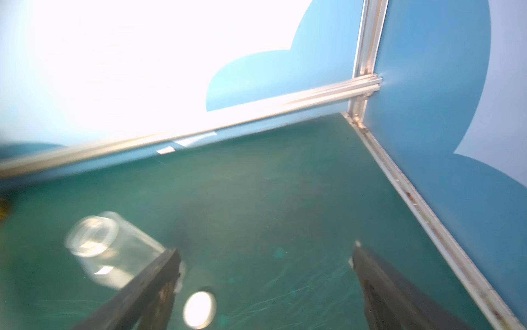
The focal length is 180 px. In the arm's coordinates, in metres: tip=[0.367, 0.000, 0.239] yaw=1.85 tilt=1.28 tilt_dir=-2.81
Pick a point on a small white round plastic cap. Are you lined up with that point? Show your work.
Small white round plastic cap: at (200, 305)
Going straight down, the gripper lands at: (297, 325)
Error right in the image ≈ -0.143 m
Error up in the image ≈ 0.022 m
Image right, in the arm's axes = (cos(yaw), sin(yaw)) = (cos(1.85), sin(1.85)) = (-0.276, 0.961)
Image up, in the arm's axes = (-sin(yaw), cos(yaw)) = (-0.961, -0.276)
Move = error right · image right + error up · image up = -0.143 · (-0.276, 0.961) + 0.022 · (-0.961, -0.276) = (0.018, -0.143) m
Target = tip + move = (0.367, 0.000) + (0.018, -0.143) = (0.385, -0.143) m
Length of the move = √(0.018² + (-0.143)²) = 0.144 m
Lined up (within 0.02 m)? 0.144 ≥ 0.02, so no
